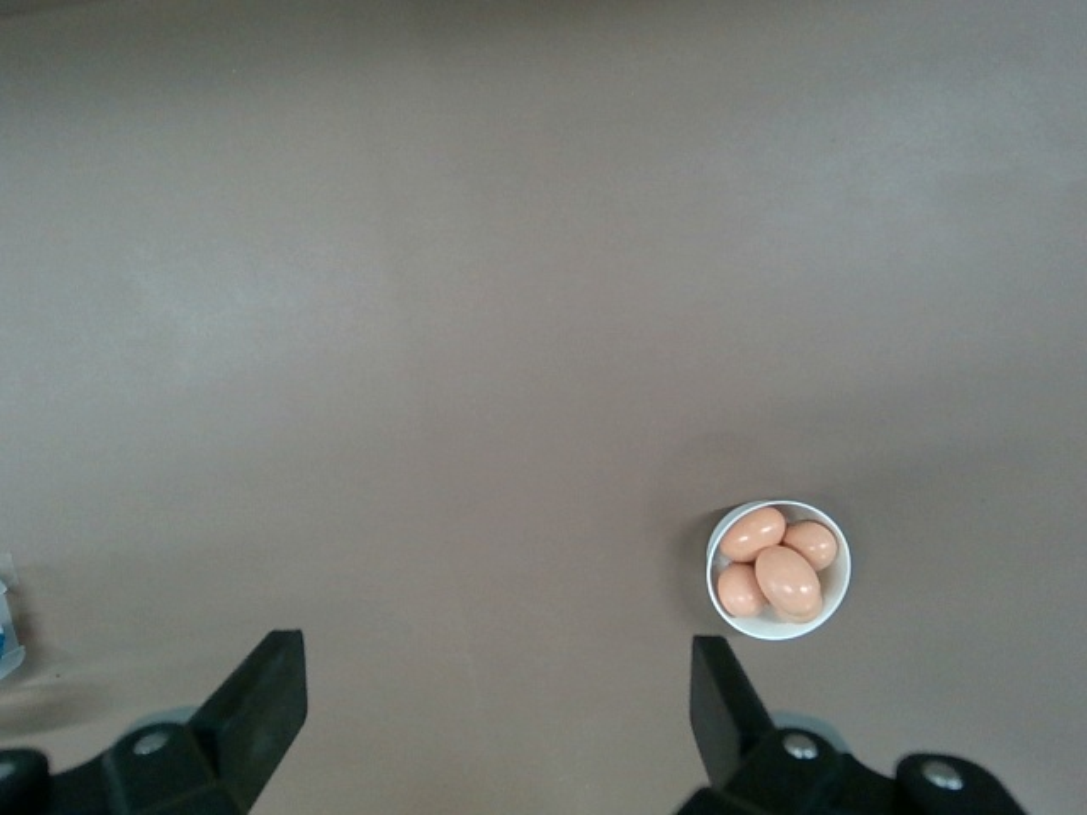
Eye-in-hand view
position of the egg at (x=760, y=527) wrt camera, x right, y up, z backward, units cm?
(17.3, -9.6, -53.6)
